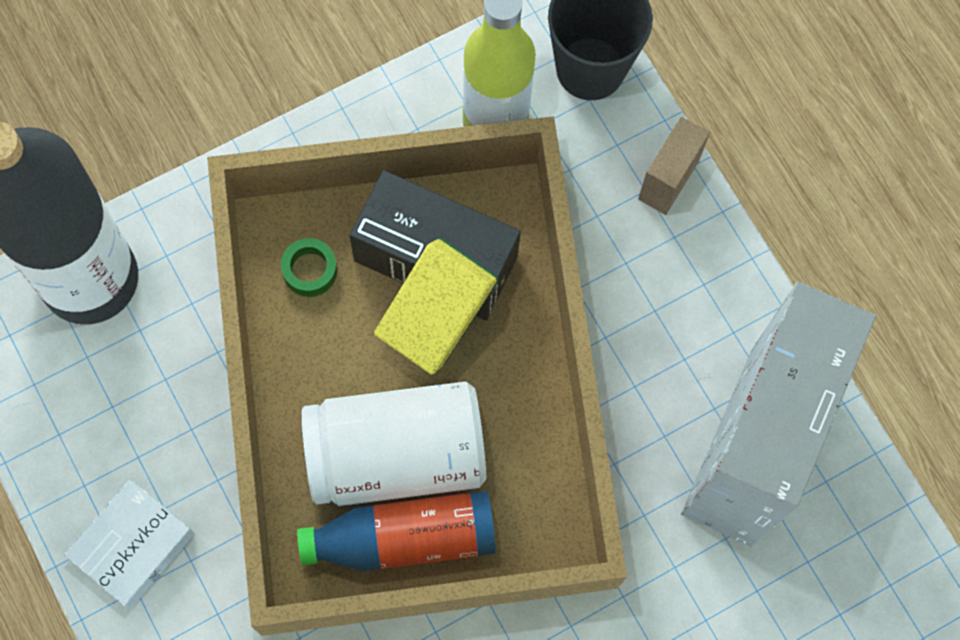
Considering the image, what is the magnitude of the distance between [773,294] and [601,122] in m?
0.221

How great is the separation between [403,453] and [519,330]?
0.597ft

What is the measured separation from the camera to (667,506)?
1.409 m

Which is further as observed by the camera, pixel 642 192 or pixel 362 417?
pixel 642 192

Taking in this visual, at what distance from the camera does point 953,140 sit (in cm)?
247.0

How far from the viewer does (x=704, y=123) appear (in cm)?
247.0

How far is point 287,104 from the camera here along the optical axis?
2467 mm

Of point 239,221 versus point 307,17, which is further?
point 307,17

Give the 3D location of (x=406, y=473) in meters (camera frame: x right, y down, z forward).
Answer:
(-0.059, 0.124, 1.334)

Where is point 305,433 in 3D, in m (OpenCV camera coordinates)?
(-0.141, 0.092, 1.333)

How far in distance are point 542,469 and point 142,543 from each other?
0.340 metres

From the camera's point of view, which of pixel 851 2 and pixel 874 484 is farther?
pixel 851 2

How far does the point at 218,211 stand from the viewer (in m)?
1.397

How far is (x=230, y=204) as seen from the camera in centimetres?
142.9

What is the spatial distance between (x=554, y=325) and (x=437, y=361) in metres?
0.131

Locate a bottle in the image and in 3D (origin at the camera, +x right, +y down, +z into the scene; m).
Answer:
[498,67], at (0.015, -0.206, 1.347)

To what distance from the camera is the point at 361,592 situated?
4.531 feet

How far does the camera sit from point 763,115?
247.5cm
